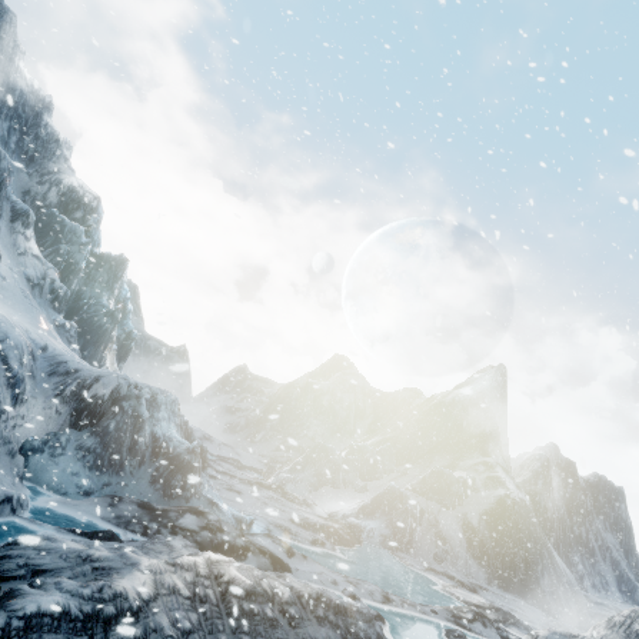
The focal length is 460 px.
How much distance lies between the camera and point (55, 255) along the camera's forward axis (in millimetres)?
35299

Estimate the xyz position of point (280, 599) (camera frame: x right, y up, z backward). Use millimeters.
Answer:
(-1037, -7773, -12108)

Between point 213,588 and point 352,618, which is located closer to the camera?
point 213,588

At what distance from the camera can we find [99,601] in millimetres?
8119

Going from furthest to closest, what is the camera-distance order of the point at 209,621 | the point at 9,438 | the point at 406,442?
the point at 406,442, the point at 9,438, the point at 209,621

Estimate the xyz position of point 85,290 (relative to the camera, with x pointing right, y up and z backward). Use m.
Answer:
(-18.38, 2.06, -37.74)

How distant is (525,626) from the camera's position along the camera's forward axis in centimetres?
2849

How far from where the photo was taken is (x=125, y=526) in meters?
16.8

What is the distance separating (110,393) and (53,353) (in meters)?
4.15

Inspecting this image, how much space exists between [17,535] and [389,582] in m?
23.0

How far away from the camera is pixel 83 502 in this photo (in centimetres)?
1776

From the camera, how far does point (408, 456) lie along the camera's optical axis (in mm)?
67707

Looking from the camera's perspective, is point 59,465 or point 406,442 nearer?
point 59,465

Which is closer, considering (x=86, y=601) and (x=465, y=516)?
(x=86, y=601)

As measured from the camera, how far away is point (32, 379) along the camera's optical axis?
68.7 feet

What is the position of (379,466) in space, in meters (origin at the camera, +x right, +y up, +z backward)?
(8.86, -21.43, -64.03)

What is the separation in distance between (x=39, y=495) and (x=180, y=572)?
9494 mm

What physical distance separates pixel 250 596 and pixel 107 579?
363cm

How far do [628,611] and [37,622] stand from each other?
3385 centimetres

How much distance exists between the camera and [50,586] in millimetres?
7971

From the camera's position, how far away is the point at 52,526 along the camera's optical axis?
14.2 metres

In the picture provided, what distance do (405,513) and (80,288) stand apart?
120ft

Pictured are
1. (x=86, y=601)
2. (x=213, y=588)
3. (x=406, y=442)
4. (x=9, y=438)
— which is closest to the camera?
(x=86, y=601)
